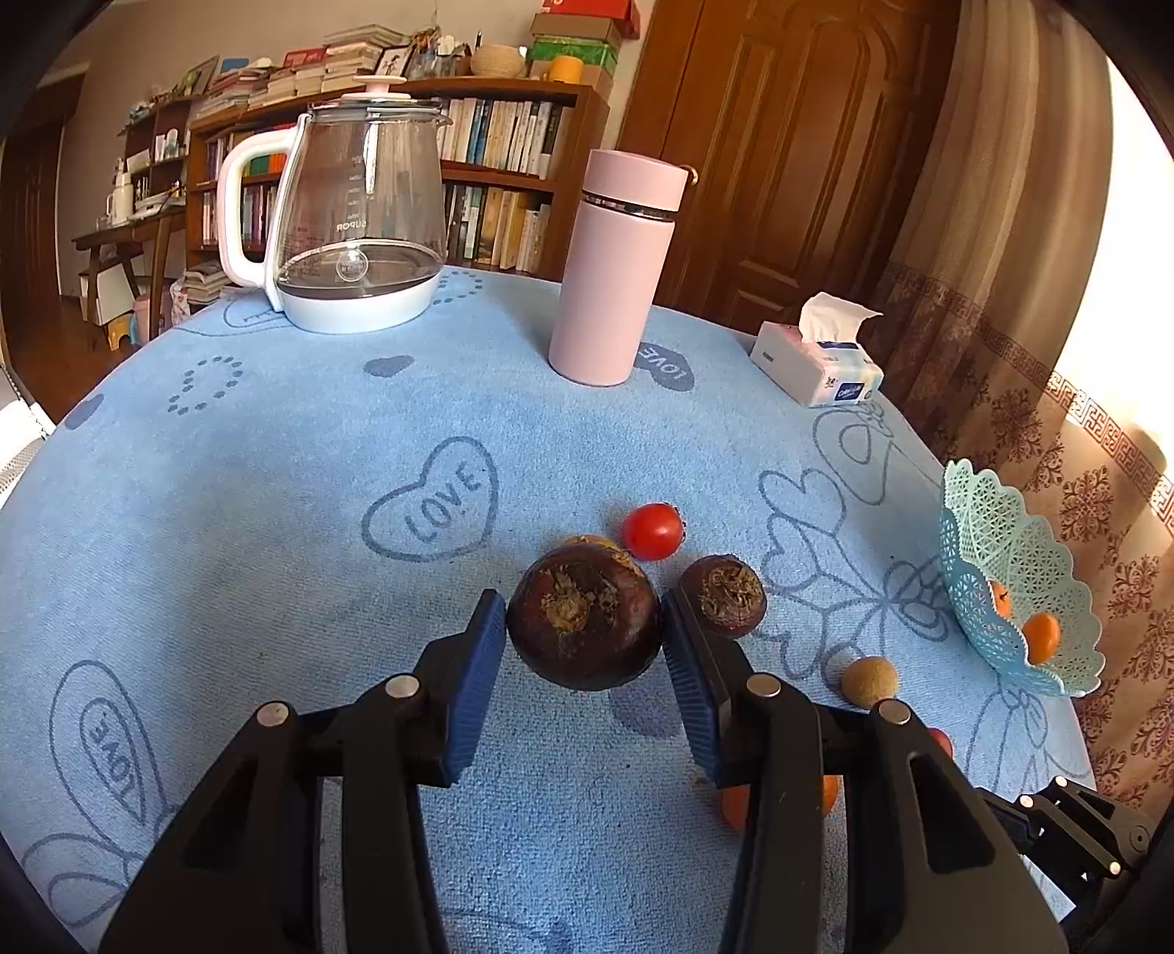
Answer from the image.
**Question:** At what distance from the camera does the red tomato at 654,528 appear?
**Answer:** Approximately 19.4 cm

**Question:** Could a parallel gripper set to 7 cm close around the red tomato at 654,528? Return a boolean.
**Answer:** True

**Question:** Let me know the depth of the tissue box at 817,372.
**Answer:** Approximately 35.8 cm

